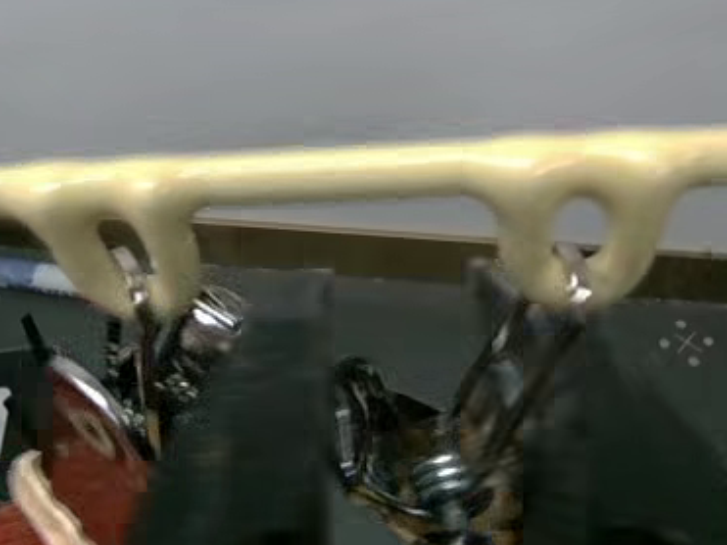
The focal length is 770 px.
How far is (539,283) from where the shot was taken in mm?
77

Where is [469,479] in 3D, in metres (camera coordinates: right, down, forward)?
(0.012, 0.023, 0.089)

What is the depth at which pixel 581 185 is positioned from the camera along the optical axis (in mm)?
70

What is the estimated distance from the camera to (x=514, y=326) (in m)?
0.082

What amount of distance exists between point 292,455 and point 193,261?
2.8 centimetres

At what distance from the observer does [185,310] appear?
0.087m

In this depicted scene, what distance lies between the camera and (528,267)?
7.6 cm

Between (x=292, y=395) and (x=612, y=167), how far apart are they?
36 mm

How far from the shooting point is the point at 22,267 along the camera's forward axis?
3.306 ft

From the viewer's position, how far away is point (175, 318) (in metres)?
0.088

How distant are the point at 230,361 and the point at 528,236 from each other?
32 millimetres

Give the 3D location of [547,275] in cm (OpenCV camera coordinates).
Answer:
(1.8, 0.0, 7.6)

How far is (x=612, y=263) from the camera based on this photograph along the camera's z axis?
0.077 metres
